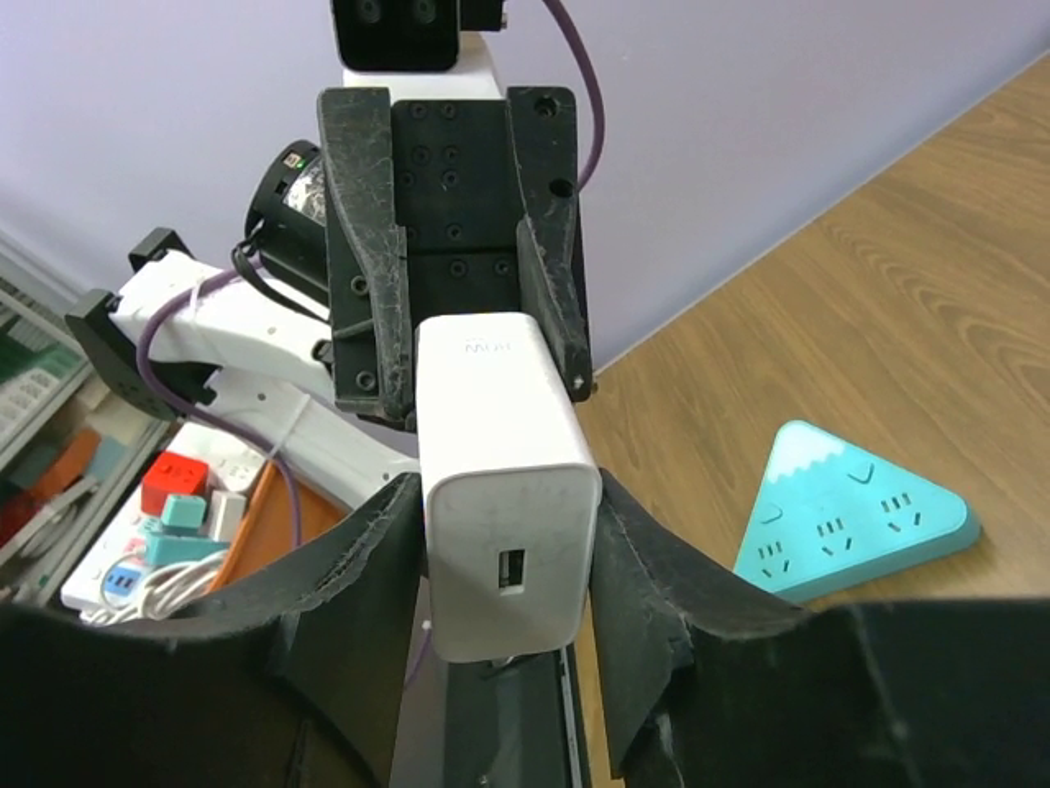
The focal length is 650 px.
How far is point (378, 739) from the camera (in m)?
0.097
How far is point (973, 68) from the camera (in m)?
0.675
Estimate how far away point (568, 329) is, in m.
0.153
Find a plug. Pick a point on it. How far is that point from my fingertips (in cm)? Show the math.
Where the fingertips would meet: at (505, 482), depth ≈ 14.9 cm
Plug: at (506, 542), depth ≈ 11.6 cm
Forward = object depth - fingertip depth = 11.6 - 14.9 = -3.3 cm
Right of the fingertips ≈ 0.1 cm
Down from the fingertips ≈ 0.6 cm
Distance = √(forward² + right² + down²) = √((-3.3)² + 0.1² + 0.6²) = 3.4 cm
